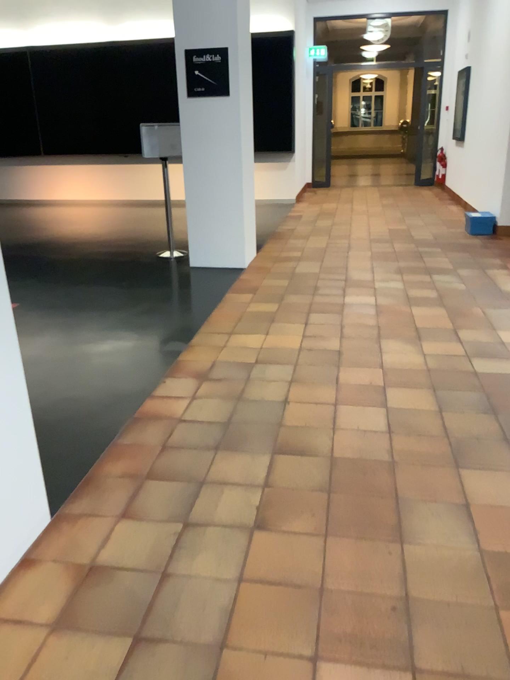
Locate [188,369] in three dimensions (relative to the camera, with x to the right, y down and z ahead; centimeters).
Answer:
(-38, 22, 333)

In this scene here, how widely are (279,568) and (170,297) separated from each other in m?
3.22

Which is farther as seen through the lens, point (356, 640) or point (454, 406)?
point (454, 406)

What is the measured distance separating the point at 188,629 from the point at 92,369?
6.63 ft

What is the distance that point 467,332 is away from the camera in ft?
12.5

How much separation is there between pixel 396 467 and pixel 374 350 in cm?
129

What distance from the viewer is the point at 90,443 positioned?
2.57m

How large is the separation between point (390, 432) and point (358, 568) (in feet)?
2.93

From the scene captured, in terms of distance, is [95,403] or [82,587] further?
[95,403]

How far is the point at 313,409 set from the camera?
284cm

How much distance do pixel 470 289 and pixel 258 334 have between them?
2.01m

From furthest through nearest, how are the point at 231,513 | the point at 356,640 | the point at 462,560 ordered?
the point at 231,513
the point at 462,560
the point at 356,640

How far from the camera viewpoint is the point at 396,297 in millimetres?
4555

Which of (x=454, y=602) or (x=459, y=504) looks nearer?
(x=454, y=602)

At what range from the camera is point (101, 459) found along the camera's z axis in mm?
2449

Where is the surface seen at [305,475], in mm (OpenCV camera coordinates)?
(209, 580, 2301)

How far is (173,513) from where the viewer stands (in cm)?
210

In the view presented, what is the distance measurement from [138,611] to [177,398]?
1.40 metres

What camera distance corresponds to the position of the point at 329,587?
1733 millimetres

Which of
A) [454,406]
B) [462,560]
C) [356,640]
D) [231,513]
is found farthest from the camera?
[454,406]

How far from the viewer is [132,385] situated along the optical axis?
3150mm

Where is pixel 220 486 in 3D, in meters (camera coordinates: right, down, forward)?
(-0.13, 0.61, 2.25)

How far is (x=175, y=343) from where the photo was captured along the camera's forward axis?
3.75m
